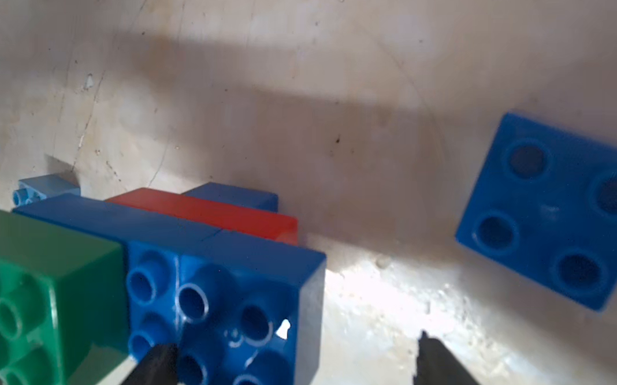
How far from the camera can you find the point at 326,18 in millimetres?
126

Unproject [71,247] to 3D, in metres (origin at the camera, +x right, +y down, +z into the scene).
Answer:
(-0.058, 0.012, 0.094)

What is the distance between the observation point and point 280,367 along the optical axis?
0.293 feet

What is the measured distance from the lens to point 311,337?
97 millimetres

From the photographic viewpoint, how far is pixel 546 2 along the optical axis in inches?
3.81

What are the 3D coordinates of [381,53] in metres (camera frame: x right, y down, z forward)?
(0.023, -0.041, 0.120)

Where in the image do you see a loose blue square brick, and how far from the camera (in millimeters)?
(565,210), 87 millimeters

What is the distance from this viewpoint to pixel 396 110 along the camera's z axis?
121 millimetres

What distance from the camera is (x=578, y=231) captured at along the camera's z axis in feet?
0.28

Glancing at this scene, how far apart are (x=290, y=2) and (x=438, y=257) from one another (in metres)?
0.09

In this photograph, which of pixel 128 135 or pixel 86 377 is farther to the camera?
pixel 128 135

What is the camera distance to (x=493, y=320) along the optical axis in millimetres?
120

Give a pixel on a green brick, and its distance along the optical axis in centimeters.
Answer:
(3, 296), 8.2 centimeters

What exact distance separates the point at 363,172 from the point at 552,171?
57 millimetres

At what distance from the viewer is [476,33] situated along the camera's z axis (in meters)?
0.11

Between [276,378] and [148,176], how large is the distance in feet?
0.43

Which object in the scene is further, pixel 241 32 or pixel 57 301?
pixel 241 32

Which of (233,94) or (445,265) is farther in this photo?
(233,94)

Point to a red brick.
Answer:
(207, 213)

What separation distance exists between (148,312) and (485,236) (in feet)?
0.28
